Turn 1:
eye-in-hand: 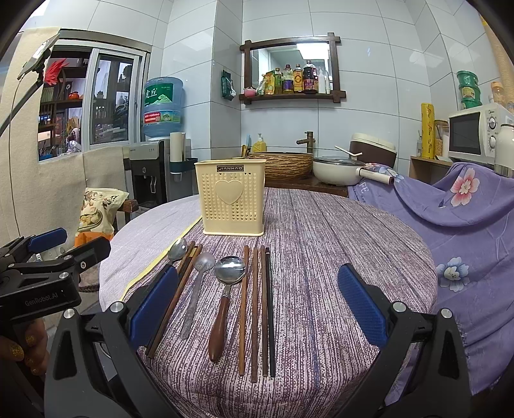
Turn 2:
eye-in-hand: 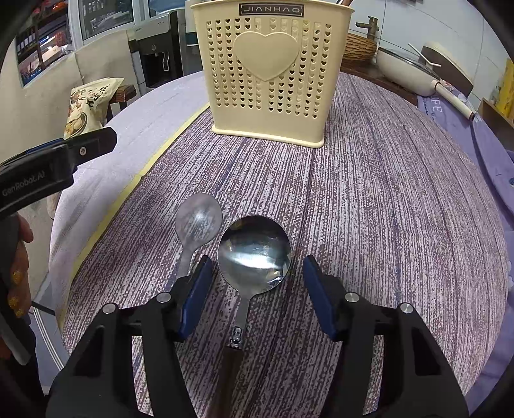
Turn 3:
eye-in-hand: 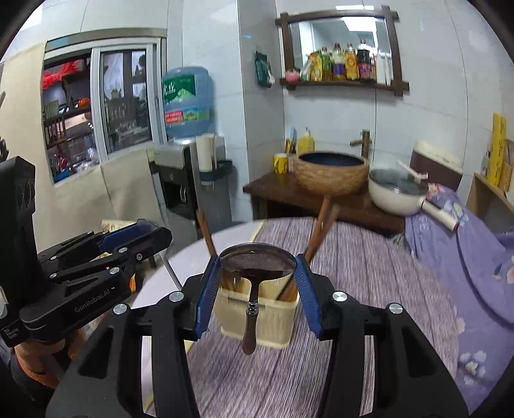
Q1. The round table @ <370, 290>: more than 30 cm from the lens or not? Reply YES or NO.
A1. YES

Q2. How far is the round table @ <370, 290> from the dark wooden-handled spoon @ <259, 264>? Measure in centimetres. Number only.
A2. 40.7

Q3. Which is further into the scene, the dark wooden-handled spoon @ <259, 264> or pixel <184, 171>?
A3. pixel <184, 171>

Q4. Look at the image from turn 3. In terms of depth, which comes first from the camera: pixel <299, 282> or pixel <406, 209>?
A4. pixel <299, 282>

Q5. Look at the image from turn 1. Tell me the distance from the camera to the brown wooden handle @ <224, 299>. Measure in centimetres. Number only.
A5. 22.7

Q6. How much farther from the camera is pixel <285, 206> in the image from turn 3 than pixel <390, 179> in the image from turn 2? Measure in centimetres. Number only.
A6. 90.9

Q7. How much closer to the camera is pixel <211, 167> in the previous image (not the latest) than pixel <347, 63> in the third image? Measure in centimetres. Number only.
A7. 57.2

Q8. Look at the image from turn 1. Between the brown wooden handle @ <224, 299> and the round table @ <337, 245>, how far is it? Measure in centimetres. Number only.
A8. 24.9

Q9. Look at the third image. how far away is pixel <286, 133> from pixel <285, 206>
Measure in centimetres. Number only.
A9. 51.3

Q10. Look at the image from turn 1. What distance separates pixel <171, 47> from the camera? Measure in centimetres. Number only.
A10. 104.2

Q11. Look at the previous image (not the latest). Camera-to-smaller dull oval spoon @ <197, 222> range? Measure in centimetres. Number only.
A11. 14.7

